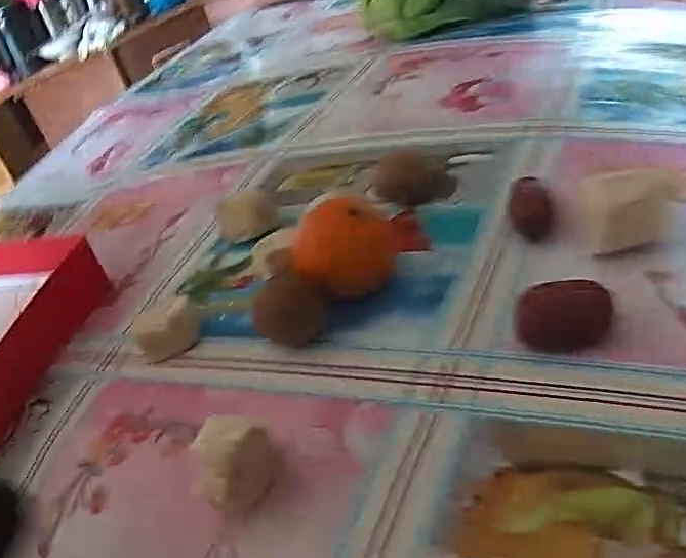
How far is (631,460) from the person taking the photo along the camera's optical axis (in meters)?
0.132

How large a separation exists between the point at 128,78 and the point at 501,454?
1.573 metres

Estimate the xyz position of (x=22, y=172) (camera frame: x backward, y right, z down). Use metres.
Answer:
(-2.038, -1.143, -0.440)

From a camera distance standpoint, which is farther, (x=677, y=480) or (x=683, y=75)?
(x=683, y=75)

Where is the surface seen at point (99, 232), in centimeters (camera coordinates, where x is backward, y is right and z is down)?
(-35.4, -14.2, -3.4)

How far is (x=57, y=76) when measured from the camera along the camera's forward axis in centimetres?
152.6

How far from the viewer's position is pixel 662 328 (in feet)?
0.528

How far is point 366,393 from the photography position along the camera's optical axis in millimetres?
178

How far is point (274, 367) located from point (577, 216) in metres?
0.116

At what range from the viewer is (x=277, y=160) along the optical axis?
332 mm

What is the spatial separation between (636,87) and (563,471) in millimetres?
231

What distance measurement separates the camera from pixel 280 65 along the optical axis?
19.76 inches

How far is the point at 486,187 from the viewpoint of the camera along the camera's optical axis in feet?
0.804

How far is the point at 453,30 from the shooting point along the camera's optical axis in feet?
1.453

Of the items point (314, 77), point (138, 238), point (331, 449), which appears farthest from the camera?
point (314, 77)

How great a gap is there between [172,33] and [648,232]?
59.95 inches

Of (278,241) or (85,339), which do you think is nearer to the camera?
(278,241)

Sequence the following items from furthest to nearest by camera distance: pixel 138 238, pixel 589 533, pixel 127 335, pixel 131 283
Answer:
pixel 138 238
pixel 131 283
pixel 127 335
pixel 589 533

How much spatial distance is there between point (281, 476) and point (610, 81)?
10.18 inches

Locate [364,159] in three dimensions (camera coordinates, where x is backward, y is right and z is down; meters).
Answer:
(-0.297, 0.009, -0.057)

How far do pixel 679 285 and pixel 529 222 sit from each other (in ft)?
0.176

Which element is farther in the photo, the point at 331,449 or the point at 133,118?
the point at 133,118

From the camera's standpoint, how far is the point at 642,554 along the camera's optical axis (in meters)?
0.113
